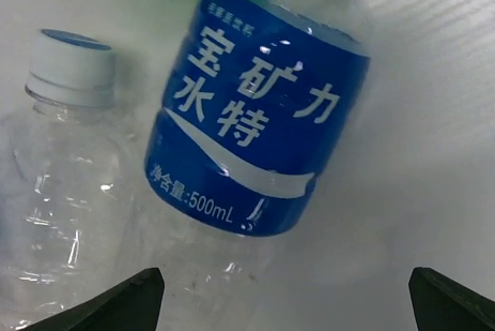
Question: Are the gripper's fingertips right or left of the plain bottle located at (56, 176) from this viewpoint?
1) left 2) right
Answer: 2) right

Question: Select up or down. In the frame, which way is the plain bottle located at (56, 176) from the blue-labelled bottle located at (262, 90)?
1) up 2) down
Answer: 2) down

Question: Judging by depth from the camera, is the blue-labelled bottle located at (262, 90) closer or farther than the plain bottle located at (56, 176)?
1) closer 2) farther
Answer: 1) closer

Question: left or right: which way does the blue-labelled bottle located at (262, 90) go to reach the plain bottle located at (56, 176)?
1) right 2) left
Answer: 2) left

